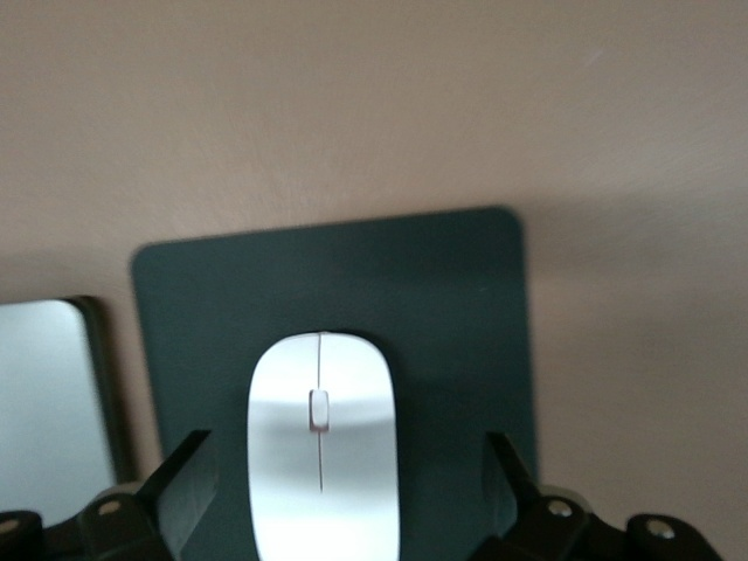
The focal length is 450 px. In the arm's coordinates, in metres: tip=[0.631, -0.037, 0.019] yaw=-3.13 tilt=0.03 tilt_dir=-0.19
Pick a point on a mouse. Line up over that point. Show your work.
Mouse: pixel (320, 441)
Spot straight below the gripper: (349, 456)
Offset right in the picture ≈ -0.010 m
Offset up in the picture ≈ 0.006 m
Picture right, in the arm's axes = (cos(yaw), sin(yaw)) = (cos(-3.13), sin(-3.13)) = (-1.000, -0.012)
Picture up, in the arm's axes = (-sin(yaw), cos(yaw)) = (0.012, -1.000)
Move = offset right · picture right + offset up · picture up = -0.010 · (-1.000, -0.012) + 0.006 · (0.012, -1.000) = (0.010, -0.006) m
New position = tip + move = (0.631, -0.037) + (0.010, -0.006) = (0.641, -0.043) m
Length of the move = √(0.010² + (-0.006)²) = 0.012 m
Lined up to begin with (within 0.02 m)? 0.012 < 0.02, so yes
